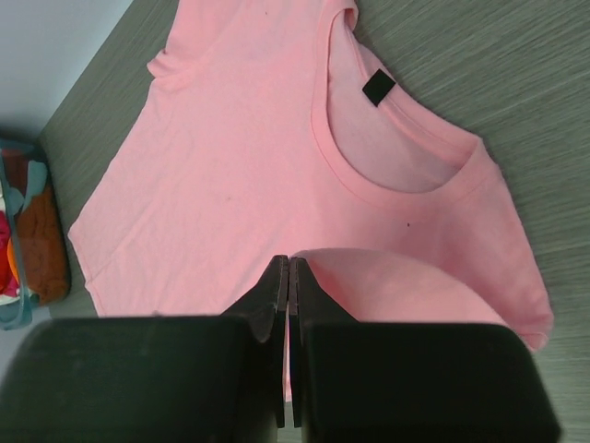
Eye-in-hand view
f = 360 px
The physical width of the small black label comes out to 2.0 centimeters.
